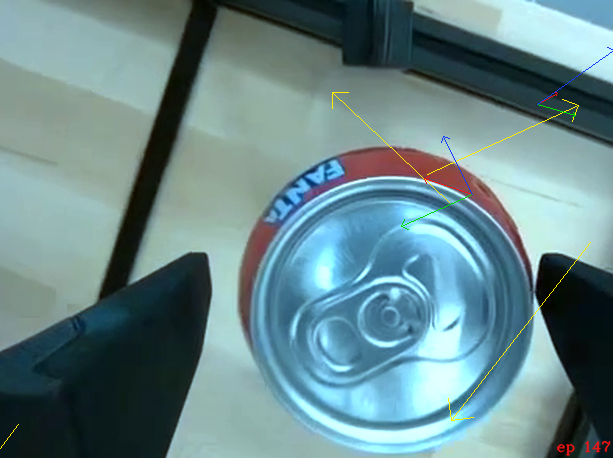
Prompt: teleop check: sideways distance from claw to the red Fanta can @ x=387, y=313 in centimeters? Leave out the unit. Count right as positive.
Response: -0.1

